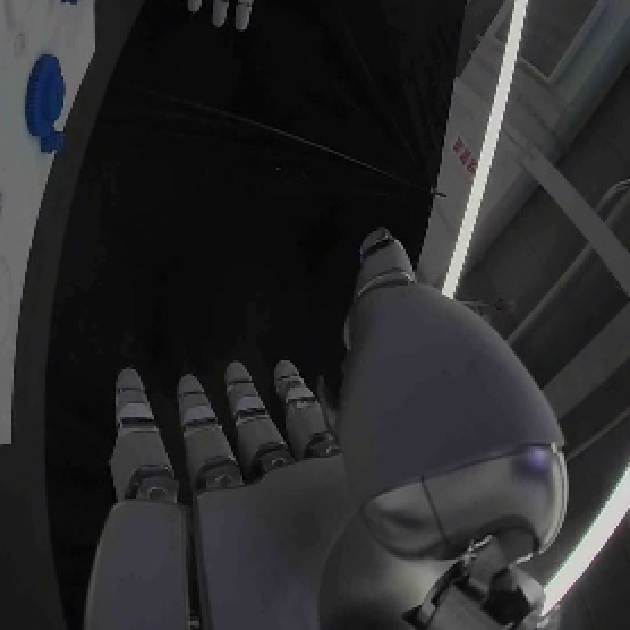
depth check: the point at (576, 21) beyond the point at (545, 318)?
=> no
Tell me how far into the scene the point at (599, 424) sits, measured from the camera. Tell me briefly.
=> Maybe 163 centimeters.
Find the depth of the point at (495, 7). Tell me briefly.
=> Approximately 172 centimeters.
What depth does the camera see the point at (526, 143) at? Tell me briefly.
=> The point at (526, 143) sits about 156 centimeters away.
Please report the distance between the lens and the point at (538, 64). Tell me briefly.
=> I'd say 141 centimeters.
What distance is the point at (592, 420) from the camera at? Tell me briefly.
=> It's roughly 167 centimeters from the lens.
